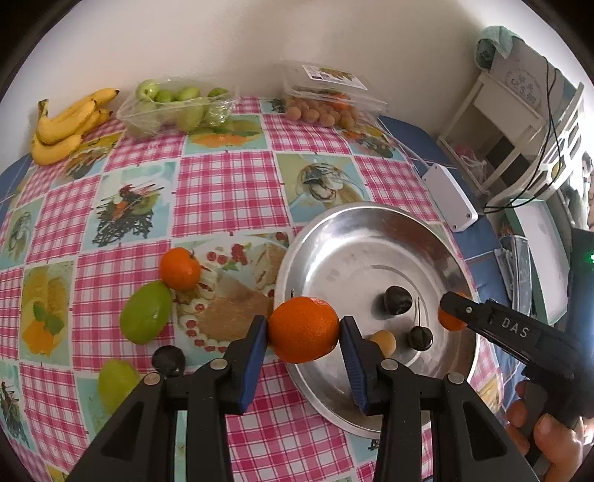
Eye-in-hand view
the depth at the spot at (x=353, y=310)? Roughly 20.8 cm.
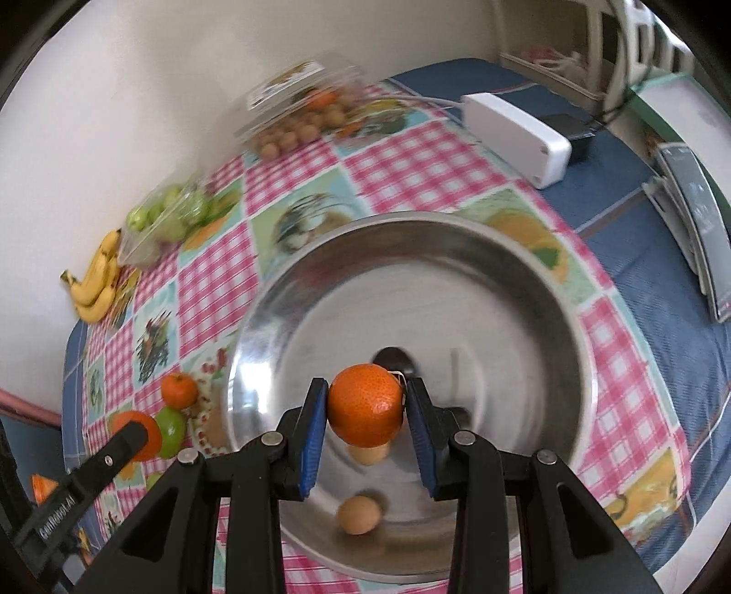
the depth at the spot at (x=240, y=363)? Roughly 18.5 cm.
